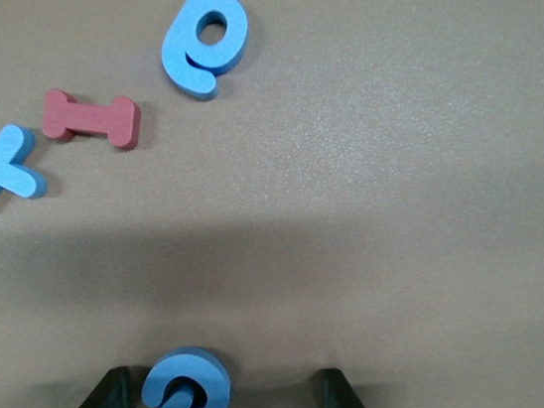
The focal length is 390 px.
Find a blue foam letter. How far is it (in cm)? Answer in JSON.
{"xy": [193, 64], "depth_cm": 13.2}
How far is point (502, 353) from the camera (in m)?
0.142
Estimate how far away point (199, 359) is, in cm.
13.6
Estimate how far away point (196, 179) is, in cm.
13.9
